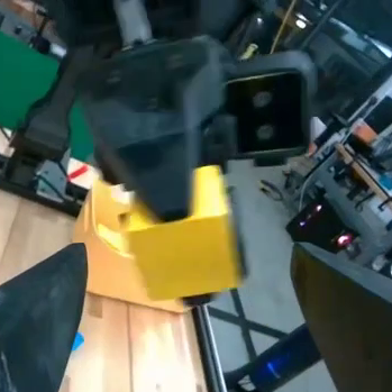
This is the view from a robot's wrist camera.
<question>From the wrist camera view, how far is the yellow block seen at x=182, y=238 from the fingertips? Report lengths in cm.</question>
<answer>Estimated at 0.9 cm.</answer>
